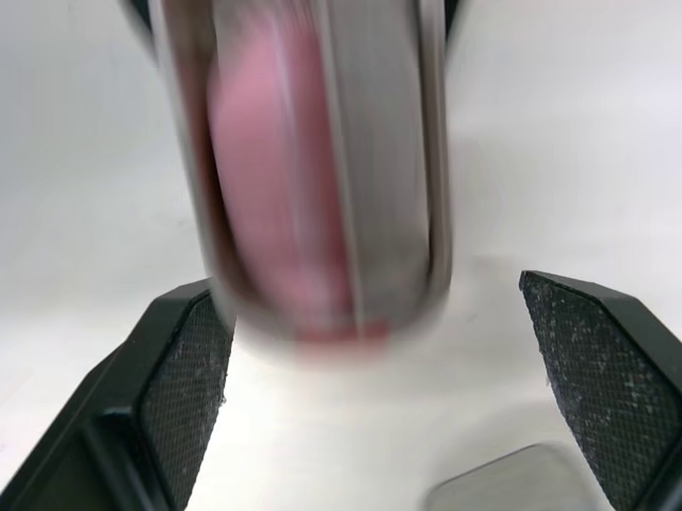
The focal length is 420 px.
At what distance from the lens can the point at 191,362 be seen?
2.83 inches

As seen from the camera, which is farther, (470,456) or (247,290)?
(470,456)

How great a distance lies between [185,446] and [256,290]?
29 mm

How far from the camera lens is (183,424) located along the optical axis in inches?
2.68

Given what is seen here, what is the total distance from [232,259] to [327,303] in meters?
0.02

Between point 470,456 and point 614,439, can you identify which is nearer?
point 614,439

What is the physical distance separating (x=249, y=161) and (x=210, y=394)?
45 millimetres

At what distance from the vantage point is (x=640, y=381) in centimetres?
6.1

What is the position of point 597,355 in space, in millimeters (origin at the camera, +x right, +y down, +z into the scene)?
(44, 17, 72)

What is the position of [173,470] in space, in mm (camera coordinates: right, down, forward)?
(-27, 33, 64)

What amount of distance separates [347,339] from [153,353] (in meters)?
0.03

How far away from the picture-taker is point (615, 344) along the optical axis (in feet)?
0.22

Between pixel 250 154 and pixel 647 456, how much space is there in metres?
0.08

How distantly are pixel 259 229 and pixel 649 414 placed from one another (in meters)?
0.07

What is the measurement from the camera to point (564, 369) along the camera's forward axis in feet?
0.27

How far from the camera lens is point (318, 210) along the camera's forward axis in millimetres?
65

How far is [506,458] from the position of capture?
14.5 centimetres

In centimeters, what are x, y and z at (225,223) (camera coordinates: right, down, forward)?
(-2.1, -0.6, 7.4)

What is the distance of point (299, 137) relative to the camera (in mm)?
65

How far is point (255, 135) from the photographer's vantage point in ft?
0.21

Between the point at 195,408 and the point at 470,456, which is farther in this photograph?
the point at 470,456
